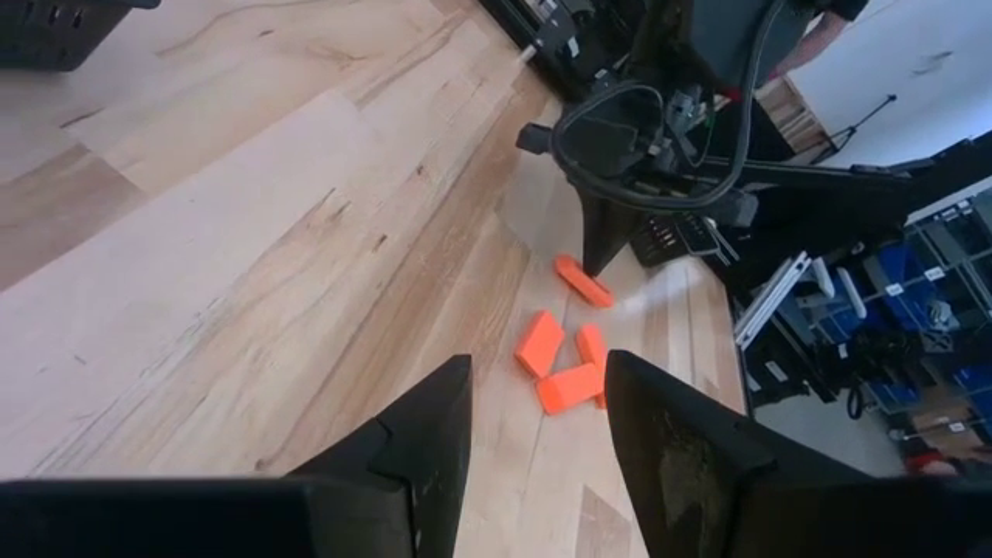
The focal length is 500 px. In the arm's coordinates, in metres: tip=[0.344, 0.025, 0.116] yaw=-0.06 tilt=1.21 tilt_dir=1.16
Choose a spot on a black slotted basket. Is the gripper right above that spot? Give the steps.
Black slotted basket: at (53, 30)
Spot straight below the gripper: (287, 512)
Error right in the image ≈ -0.138 m
Error up in the image ≈ 0.121 m
Image right, in the arm's axes = (cos(yaw), sin(yaw)) = (cos(-0.06), sin(-0.06)) = (0.998, -0.060)
Image up, in the arm's axes = (-sin(yaw), cos(yaw)) = (0.060, 0.998)
Move = error right × image right + error up × image up = -0.138 × (0.998, -0.060) + 0.121 × (0.060, 0.998) = (-0.130, 0.129) m
Target = tip + move = (0.344, 0.025) + (-0.130, 0.129) = (0.214, 0.154) m
Length of the move = √((-0.130)² + 0.129²) = 0.183 m
Lined up (within 0.02 m)? 0.183 ≥ 0.02, so no
